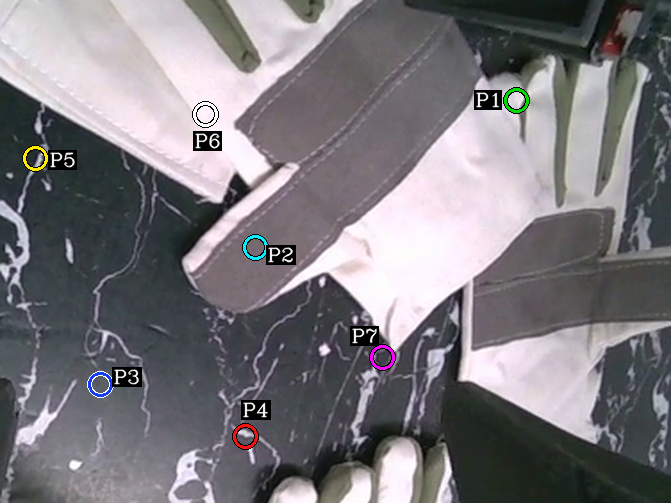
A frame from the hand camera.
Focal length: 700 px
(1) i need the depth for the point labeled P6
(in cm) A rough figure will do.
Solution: About 29 cm.
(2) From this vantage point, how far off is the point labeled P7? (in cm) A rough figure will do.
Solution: About 39 cm.
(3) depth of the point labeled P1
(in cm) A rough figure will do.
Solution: About 40 cm.
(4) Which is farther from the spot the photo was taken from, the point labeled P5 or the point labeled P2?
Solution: The point labeled P2.
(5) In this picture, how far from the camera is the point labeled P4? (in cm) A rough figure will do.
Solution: About 34 cm.
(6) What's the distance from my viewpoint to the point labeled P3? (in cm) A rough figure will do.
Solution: About 29 cm.
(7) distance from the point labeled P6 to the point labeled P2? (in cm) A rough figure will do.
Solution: About 6 cm.
